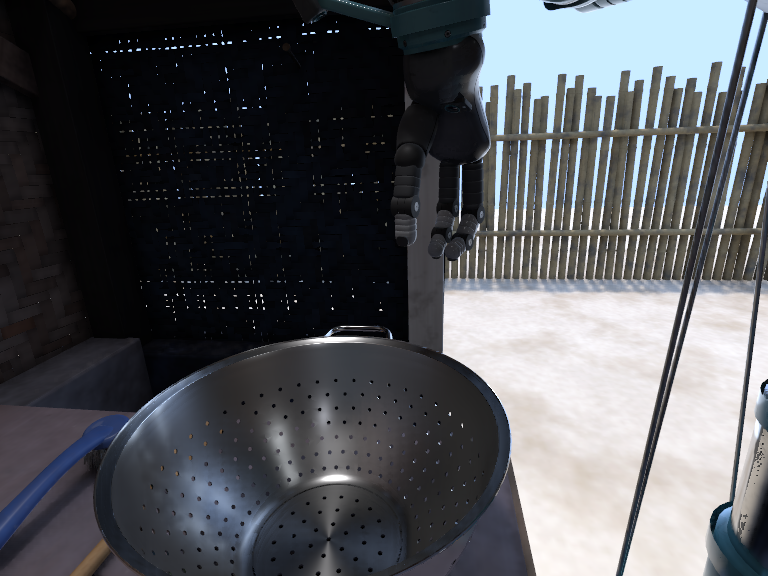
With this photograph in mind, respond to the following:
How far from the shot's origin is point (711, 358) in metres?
2.136

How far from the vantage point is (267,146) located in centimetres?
72.1

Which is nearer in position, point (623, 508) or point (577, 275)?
point (623, 508)

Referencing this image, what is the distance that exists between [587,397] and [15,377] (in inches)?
75.82

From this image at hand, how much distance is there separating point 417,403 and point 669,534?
1280 millimetres

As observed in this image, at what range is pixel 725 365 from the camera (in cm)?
206.4

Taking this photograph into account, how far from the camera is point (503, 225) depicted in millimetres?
3460

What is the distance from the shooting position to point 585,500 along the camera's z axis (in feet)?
4.259

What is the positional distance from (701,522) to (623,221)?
8.640ft

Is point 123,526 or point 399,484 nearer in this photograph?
point 123,526

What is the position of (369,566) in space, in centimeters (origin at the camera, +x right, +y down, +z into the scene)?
(-1.0, 18.6, 27.8)

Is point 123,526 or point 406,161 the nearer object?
point 123,526

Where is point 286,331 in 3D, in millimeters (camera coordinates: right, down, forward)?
(-194, 87, 828)

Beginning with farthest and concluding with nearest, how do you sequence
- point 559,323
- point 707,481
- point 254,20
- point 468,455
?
point 559,323, point 707,481, point 254,20, point 468,455

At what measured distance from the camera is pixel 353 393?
0.378m

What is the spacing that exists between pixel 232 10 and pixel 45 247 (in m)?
0.503

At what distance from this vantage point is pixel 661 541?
45.45 inches

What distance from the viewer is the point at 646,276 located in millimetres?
3424

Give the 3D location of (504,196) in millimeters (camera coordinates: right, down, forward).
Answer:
(982, -746, 3388)

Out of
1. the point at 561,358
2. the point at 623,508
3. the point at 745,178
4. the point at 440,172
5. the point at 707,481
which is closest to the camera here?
the point at 440,172

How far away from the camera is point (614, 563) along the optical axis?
109.8cm

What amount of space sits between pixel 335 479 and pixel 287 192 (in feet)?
1.731

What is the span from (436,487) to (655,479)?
4.746 feet
